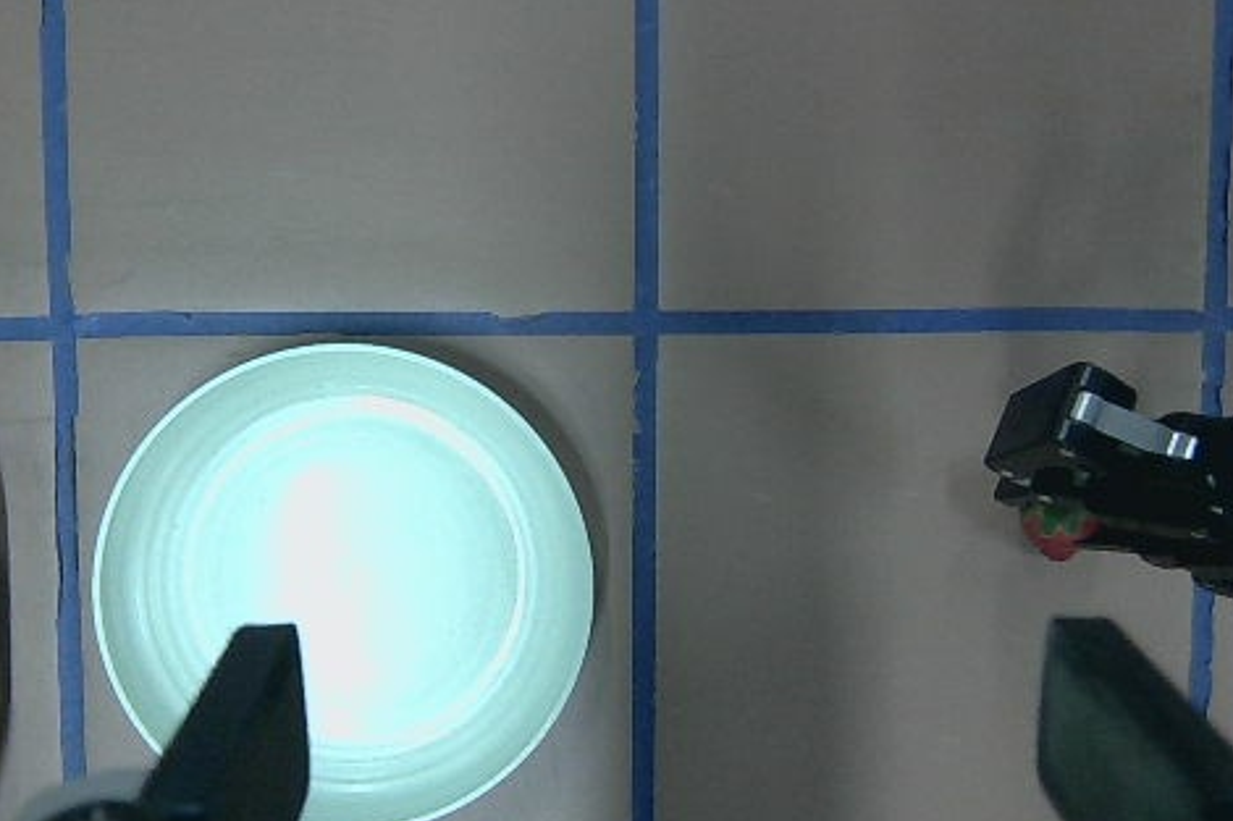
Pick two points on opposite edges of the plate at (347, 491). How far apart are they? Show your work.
True size ≈ 19.9 cm
Edge pixels: (129, 461), (563, 701)
Size in pixels = √((563 - 129)² + (701 - 461)²) = 496 px
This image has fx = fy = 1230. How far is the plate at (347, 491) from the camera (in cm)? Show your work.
Depth = focal length · true size / size in pixels = 1230 · 19.9 / 496 = 49.3 cm
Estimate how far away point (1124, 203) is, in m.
0.511
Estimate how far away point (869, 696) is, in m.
0.522
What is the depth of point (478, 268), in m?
0.504
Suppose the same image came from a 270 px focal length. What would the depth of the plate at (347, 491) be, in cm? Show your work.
Depth = focal length · true size / size in pixels = 270 · 19.9 / 496 = 10.8 cm
